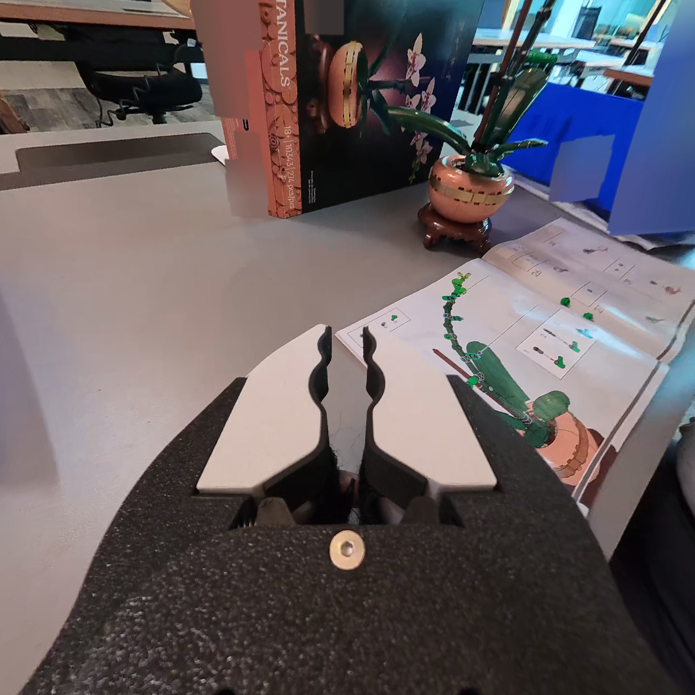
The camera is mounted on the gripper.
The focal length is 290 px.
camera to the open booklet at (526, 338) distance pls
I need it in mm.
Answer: It's roughly 238 millimeters from the lens.
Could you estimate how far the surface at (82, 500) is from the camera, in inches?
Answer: Its depth is about 5 inches.
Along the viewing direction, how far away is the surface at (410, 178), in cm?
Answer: It's about 41 centimeters away.
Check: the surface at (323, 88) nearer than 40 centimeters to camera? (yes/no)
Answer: Yes.
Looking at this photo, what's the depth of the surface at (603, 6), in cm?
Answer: About 401 centimeters from the camera.
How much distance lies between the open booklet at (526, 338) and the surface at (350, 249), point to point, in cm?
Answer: It comes to 18 centimeters.
